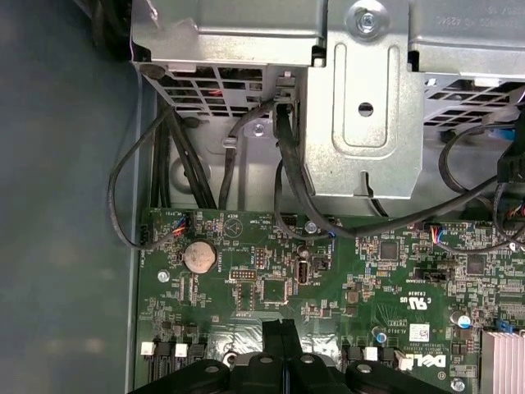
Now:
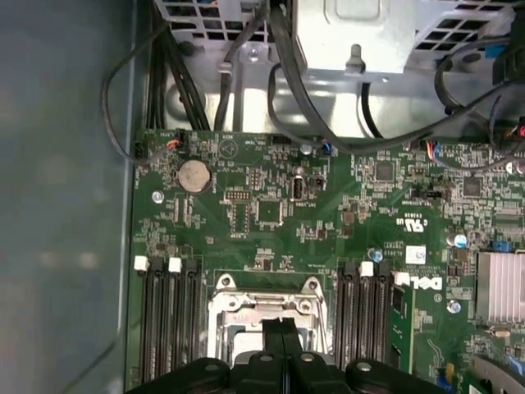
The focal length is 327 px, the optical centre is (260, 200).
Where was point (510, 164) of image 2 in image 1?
[513, 243]
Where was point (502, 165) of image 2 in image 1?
[505, 245]
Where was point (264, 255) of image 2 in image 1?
hidden
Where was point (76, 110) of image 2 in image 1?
[84, 220]
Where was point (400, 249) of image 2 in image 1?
[404, 328]
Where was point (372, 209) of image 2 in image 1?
[376, 288]
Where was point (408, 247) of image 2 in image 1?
[411, 325]
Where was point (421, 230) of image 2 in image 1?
[424, 308]
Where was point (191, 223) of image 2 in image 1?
[196, 302]
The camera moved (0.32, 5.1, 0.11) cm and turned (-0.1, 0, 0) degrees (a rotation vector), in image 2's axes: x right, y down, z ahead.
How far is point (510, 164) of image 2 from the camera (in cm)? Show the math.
Same point in image 1: (513, 243)
Lens distortion: small
With the camera's turn undone = (513, 243) rotated by (0.1, 0, 0) degrees = (513, 242)
Parallax in y = 242 - 164 = 78 px
Pixels from centre = 242 - 200 = 42 px
Depth = (focal length × move down - pixels from centre × move ahead) / parallax = (327 × 5.1 - 42 × 0.11) / 78 = (1667.7 - 4.62) / 78 = 1663.08 / 78 = 21.3 cm
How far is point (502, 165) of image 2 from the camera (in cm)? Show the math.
Same point in image 1: (505, 245)
Lens distortion: small
With the camera's turn undone = (505, 245) rotated by (0.1, 0, 0) degrees = (505, 244)
Parallax in y = 244 - 165 = 79 px
Pixels from centre = 244 - 200 = 44 px
Depth = (focal length × move down - pixels from centre × move ahead) / parallax = (327 × 5.1 - 44 × 0.11) / 79 = (1667.7 - 4.84) / 79 = 1662.86 / 79 = 21.0 cm
